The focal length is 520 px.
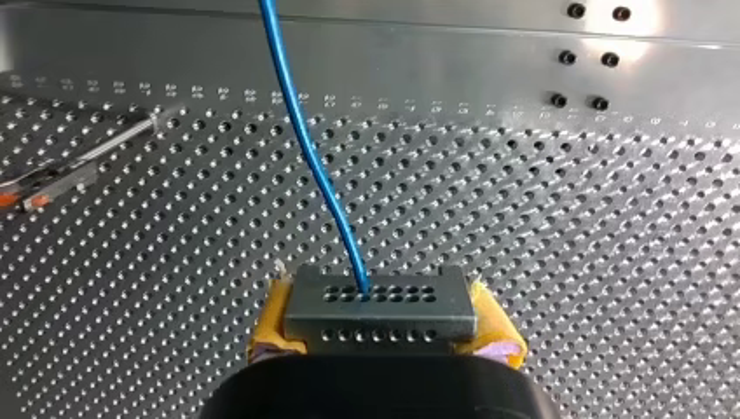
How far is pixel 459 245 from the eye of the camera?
0.437m

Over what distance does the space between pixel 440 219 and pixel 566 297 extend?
13.2 centimetres

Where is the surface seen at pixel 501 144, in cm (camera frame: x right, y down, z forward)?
(9.9, -6.1, 40.0)

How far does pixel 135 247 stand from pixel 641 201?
0.418 meters

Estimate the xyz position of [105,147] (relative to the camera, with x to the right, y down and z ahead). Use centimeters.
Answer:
(-17.4, -5.0, 34.4)

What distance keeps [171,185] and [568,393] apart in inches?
15.80

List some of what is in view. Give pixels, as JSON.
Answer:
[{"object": "dark grey perforated connector block", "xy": [379, 306]}]

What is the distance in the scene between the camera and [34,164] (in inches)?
16.93

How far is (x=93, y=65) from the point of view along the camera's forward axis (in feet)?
1.285

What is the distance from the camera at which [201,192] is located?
0.430 m

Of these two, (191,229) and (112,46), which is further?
(191,229)

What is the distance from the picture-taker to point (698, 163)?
0.397 metres

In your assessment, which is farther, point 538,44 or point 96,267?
point 96,267

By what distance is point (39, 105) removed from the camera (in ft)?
1.333

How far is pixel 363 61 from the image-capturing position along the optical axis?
380mm

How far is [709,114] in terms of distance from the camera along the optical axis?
38.2cm

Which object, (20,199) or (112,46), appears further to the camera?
(112,46)

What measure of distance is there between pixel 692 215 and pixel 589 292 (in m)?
0.099
